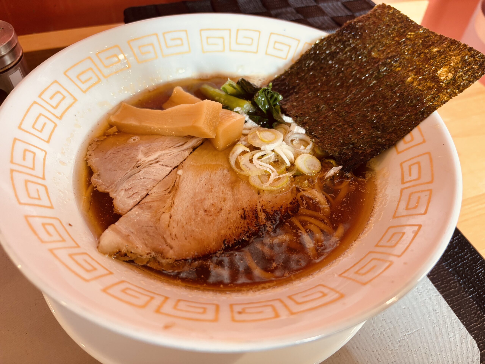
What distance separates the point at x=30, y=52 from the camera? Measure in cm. about 29.1 cm
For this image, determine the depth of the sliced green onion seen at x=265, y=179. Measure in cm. about 22.4 cm
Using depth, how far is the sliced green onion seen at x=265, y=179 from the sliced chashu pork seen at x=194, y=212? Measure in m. about 0.043 m
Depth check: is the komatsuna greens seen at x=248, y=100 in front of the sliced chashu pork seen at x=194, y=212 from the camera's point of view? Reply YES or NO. NO
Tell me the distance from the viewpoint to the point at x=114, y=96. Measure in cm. about 25.1 cm
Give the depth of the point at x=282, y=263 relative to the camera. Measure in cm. about 20.0 cm
